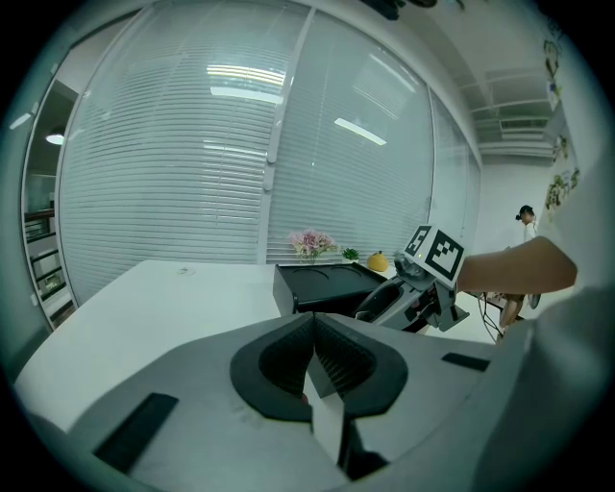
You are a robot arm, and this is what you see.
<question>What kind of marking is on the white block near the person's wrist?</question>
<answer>It has black and white square patterns, like a printed tracking marker.</answer>
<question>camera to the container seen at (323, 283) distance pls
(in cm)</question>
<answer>Measured from the camera, the container seen at (323, 283) is 29.4 cm away.</answer>
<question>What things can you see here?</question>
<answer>White table, flowers, small green plant, yellow object, black box, grippers, an arm, window blinds, a person</answer>
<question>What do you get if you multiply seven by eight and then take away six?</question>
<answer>You get fifty, because seven times eight is fifty-six.</answer>
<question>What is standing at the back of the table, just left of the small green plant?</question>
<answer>It is a bunch of pink and white flowers.</answer>
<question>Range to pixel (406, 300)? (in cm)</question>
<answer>The distance from the camera to pixel (406, 300) is 16.5 cm.</answer>
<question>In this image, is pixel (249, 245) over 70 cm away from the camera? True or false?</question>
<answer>False</answer>
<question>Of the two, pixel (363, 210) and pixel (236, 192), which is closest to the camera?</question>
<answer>Looking at pixel (363, 210) and pixel (236, 192), what sits nearer the lens is pixel (236, 192).</answer>
